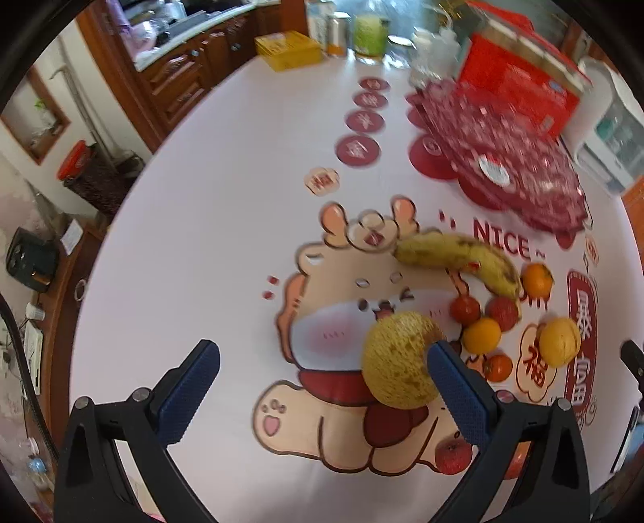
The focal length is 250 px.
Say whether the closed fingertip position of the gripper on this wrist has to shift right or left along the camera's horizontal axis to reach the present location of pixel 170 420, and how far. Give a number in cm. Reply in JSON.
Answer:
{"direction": "left", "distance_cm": 5.2}

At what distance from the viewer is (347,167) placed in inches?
10.13

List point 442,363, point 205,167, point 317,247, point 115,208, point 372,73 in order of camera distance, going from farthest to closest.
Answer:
point 115,208
point 372,73
point 205,167
point 317,247
point 442,363

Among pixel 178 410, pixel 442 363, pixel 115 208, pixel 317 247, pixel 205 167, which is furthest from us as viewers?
pixel 115 208

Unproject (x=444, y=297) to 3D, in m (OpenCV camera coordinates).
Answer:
(0.113, 0.023, 0.205)

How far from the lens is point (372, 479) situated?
152 millimetres

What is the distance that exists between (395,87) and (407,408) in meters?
0.460

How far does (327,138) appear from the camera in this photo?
27.6cm

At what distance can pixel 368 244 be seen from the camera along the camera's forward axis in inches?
8.84

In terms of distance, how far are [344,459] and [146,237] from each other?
1.010 ft

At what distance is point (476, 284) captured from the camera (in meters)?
0.207

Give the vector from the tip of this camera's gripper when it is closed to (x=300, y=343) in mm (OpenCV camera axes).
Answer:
(-16, 23, 66)

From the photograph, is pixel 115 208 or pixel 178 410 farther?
pixel 115 208

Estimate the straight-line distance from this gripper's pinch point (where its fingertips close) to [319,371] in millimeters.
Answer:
73

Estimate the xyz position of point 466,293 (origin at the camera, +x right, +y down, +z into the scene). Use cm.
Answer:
(13.9, 2.0, 20.5)

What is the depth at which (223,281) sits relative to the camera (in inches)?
8.52

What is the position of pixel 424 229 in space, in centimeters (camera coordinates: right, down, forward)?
(10.4, -4.3, 22.9)

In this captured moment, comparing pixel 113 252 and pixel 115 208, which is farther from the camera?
pixel 115 208

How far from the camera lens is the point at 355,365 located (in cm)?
18.9

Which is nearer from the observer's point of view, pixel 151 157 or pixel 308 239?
pixel 308 239

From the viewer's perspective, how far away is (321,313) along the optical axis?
205 millimetres

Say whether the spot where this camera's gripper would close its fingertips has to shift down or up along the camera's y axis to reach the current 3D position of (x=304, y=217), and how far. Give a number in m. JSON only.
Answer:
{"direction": "up", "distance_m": 0.088}

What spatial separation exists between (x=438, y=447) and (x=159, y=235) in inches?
14.04

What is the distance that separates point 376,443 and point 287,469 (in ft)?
0.257

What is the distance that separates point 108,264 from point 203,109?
295 millimetres

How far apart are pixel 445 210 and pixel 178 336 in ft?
0.978

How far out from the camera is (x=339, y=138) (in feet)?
0.904
